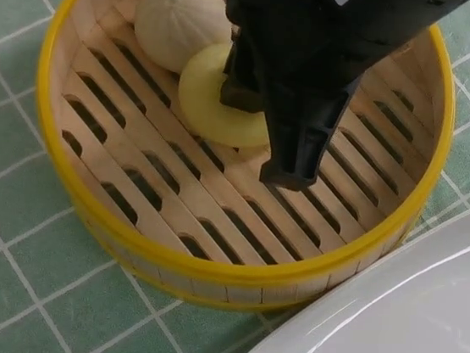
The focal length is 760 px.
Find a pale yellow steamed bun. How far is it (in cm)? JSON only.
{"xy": [212, 107], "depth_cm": 41.6}
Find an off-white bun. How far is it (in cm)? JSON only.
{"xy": [180, 21], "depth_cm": 42.1}
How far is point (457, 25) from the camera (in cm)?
51.4
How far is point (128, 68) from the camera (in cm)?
44.8
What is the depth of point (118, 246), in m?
0.392
